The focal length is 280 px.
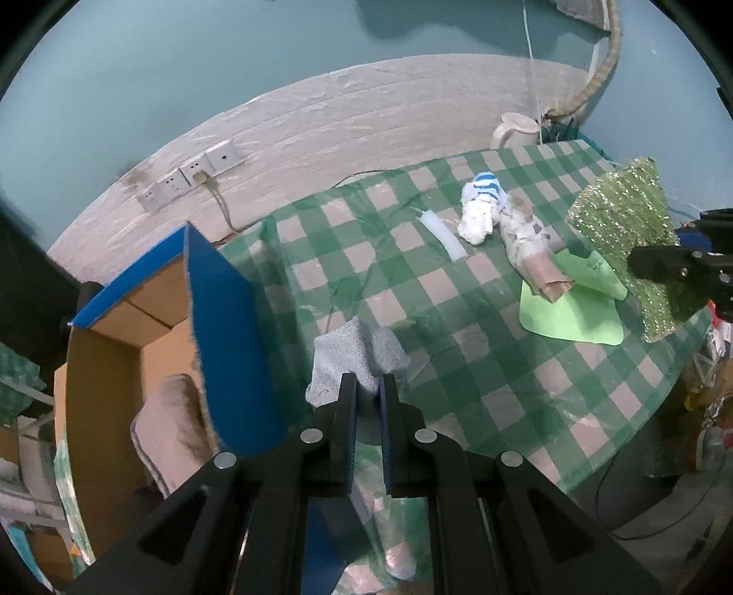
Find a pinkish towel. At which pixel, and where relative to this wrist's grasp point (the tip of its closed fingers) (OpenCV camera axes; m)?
[170,426], offset (-0.178, 0.074, 0.066)

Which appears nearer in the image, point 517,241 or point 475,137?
point 517,241

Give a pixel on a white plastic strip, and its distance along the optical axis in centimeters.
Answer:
[442,234], 28.7 centimeters

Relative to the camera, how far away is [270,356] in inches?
9.81

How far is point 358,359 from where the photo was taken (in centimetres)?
12.3

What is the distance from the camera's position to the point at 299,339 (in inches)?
9.75

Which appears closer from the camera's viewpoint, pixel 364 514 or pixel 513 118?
pixel 364 514

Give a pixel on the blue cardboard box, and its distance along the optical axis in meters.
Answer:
[229, 330], 0.198 meters

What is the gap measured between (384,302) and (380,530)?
203 mm

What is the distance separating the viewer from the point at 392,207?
31.4 centimetres

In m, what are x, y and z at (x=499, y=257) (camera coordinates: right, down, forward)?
(0.150, -0.056, 0.284)

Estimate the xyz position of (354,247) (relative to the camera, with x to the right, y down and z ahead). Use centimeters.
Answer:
(-1.1, -6.5, 29.6)

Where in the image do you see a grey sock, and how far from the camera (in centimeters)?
(358, 357), 12.3 centimeters

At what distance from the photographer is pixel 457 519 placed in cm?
4.6

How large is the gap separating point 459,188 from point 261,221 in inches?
10.10

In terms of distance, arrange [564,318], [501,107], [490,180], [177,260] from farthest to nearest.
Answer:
1. [501,107]
2. [490,180]
3. [564,318]
4. [177,260]

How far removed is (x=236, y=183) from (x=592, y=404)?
34.87 inches

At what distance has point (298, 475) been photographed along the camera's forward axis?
0.06 metres

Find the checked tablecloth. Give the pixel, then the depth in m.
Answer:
(412, 284), 0.276 m

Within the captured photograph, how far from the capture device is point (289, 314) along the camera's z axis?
0.26m

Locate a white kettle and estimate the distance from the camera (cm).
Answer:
(513, 131), 57.8 cm

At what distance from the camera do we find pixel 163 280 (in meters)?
0.23

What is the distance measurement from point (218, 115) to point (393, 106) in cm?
46.2
